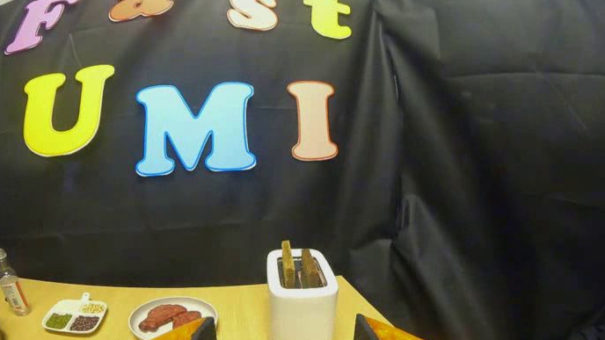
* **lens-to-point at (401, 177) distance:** 41.1 in
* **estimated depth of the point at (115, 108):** 28.9 in
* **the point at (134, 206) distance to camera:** 29.8 in
